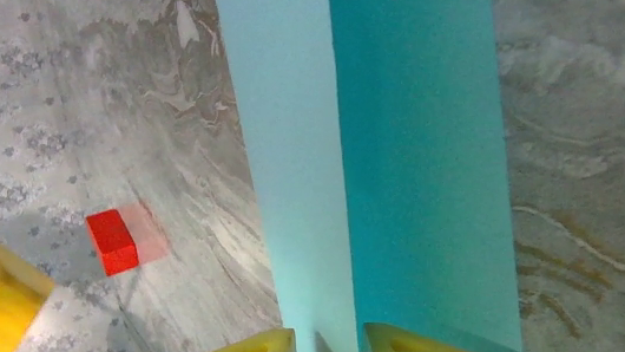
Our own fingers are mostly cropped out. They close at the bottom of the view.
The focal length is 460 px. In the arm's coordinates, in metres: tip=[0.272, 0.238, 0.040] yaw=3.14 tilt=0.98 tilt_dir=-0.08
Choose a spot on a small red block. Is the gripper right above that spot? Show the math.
Small red block: at (111, 241)
Going straight down, the gripper lands at: (371, 327)
Offset right in the image ≈ -0.359 m
Offset up in the image ≈ -0.144 m (measured in the arm's xy plane; from this camera angle, the point appears above the landing spot)
Image right, in the arm's axes = (cos(yaw), sin(yaw)) = (cos(3.14), sin(3.14)) = (-1.000, 0.002)
Image up, in the arm's axes = (-sin(yaw), cos(yaw)) = (-0.002, -1.000)
Move = offset right × image right + offset up × image up = -0.359 × (-1.000, 0.002) + (-0.144) × (-0.002, -1.000) = (0.359, 0.143) m
Target = tip + move = (0.272, 0.238) + (0.359, 0.143) = (0.631, 0.381) m
Length of the move = √(0.359² + 0.143²) = 0.386 m
Lined up (within 0.02 m)? 0.386 ≥ 0.02, so no
